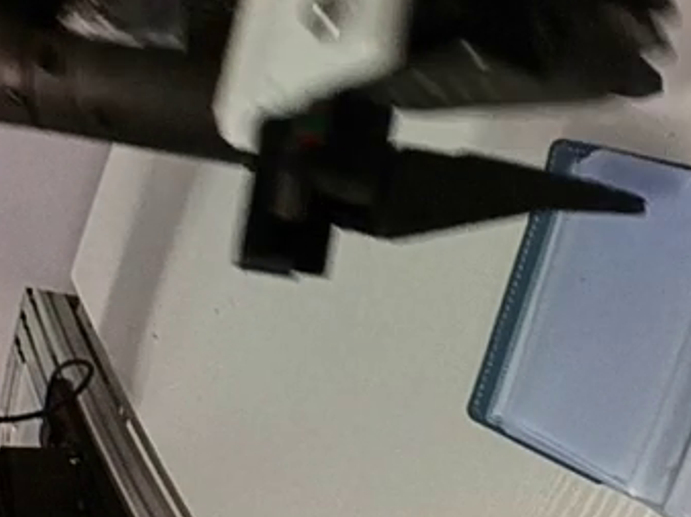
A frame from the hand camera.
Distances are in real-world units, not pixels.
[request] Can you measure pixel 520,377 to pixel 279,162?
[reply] 0.138 m
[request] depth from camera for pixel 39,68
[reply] 0.144 m
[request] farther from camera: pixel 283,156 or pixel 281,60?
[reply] pixel 283,156
